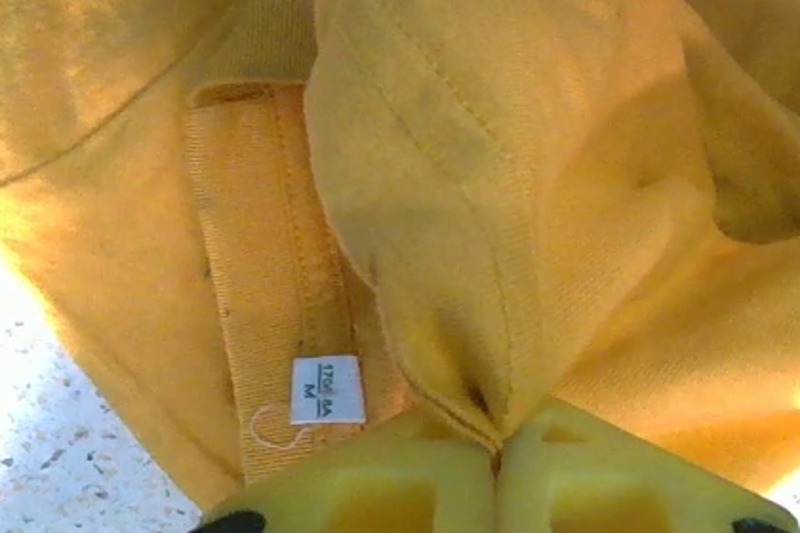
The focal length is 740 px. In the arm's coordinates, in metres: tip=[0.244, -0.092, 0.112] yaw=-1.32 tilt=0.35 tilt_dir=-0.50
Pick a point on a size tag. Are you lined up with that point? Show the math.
Size tag: at (326, 385)
Where the gripper would land: (400, 214)
Gap right in the picture ≈ -0.020 m
Gap up in the picture ≈ -0.031 m
Picture right, in the arm's axes = (cos(yaw), sin(yaw)) = (cos(-1.32), sin(-1.32)) = (0.248, -0.969)
Picture up, in the arm's axes = (-sin(yaw), cos(yaw)) = (0.969, 0.248)
Move = gap right × picture right + gap up × picture up = -0.020 × (0.248, -0.969) + (-0.031) × (0.969, 0.248) = (-0.035, 0.012) m
New position = tip + move = (0.244, -0.092) + (-0.035, 0.012) = (0.209, -0.080) m
Distance to move = √((-0.035)² + 0.012²) = 0.037 m
Lined up (within 0.02 m)? 0.037 ≥ 0.02, so no
